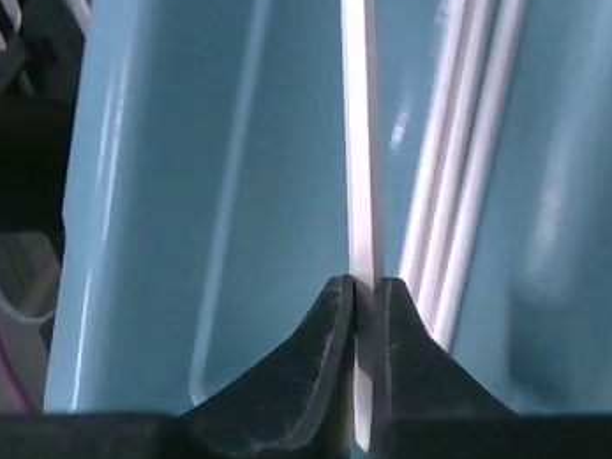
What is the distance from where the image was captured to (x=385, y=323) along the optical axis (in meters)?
0.111

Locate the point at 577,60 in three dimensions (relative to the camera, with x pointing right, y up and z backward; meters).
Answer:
(0.079, 0.049, -0.193)

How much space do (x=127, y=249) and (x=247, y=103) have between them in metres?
0.057

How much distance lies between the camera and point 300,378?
0.091m

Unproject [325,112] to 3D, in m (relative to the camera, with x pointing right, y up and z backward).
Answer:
(0.007, 0.040, -0.236)

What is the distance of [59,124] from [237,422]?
0.252 meters

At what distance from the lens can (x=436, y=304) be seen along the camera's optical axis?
0.230 m

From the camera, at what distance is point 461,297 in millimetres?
226

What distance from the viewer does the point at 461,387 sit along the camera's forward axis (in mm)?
85

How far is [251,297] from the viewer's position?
0.799 ft

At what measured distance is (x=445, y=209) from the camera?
226mm

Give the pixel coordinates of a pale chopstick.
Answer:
(353, 39)

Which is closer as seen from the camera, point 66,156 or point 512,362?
point 512,362

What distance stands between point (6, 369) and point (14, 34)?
6.90 inches

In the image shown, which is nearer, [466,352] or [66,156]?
[466,352]

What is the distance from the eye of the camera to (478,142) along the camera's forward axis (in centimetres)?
21.6

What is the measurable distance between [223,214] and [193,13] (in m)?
0.064
